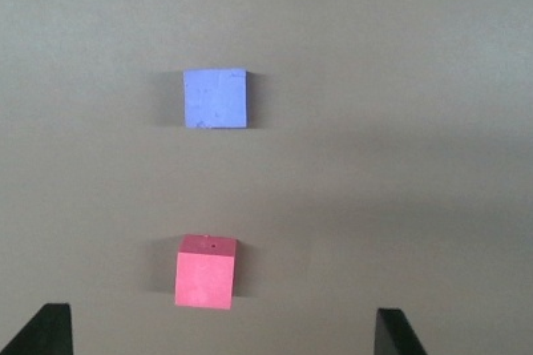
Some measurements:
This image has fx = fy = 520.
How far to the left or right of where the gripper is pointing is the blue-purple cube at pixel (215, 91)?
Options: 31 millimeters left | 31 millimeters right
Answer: 31 millimeters left
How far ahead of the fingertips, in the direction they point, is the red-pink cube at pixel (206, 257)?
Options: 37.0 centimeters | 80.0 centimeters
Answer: 37.0 centimeters
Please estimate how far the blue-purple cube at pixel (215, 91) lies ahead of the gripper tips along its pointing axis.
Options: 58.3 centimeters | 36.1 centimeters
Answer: 36.1 centimeters
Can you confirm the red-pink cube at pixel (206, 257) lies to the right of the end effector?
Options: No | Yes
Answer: No
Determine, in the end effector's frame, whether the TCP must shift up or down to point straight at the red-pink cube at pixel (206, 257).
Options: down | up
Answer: down
